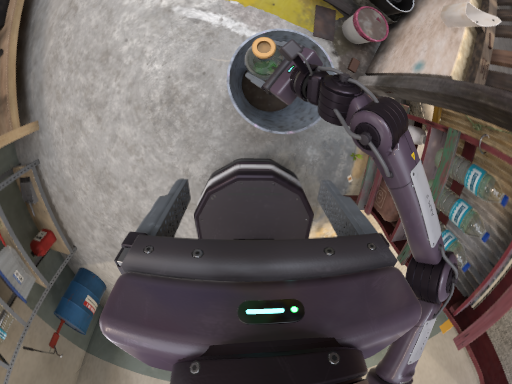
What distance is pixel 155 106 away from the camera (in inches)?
31.08

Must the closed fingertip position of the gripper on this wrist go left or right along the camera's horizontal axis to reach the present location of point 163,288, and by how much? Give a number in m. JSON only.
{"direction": "left", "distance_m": 0.029}

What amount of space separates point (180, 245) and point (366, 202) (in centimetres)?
108.8

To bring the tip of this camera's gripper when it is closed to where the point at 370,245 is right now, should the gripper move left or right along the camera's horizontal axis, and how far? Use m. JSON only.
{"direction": "right", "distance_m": 0.050}

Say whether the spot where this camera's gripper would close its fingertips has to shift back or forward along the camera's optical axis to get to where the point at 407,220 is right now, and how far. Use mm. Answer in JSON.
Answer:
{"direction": "forward", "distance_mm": 63}

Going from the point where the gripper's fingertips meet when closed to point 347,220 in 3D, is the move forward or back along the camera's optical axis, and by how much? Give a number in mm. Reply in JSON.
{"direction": "back", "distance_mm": 50}

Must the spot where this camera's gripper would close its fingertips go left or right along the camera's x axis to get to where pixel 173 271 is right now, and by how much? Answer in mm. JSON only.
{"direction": "left", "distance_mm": 28}

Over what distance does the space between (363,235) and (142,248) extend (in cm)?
9.5

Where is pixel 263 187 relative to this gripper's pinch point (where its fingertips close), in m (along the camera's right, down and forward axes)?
(0.028, -0.014, 0.564)

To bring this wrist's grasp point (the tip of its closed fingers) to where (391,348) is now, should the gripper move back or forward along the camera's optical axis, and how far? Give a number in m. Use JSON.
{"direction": "forward", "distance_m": 0.056}

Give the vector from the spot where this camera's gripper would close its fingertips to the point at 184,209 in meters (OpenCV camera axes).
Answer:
(-0.054, 0.016, -0.019)

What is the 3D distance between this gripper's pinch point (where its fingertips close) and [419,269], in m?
0.318

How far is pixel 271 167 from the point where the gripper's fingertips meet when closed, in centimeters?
62.6

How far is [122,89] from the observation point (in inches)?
28.56

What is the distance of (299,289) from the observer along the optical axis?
55 millimetres

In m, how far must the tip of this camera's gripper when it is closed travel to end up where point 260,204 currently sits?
0.602

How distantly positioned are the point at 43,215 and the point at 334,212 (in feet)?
6.655

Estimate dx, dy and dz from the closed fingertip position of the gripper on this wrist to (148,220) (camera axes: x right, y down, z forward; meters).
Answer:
(-0.062, 0.019, -0.060)

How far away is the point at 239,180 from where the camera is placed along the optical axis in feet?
2.335

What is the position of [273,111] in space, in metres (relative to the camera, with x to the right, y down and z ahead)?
(0.078, -0.357, 0.825)
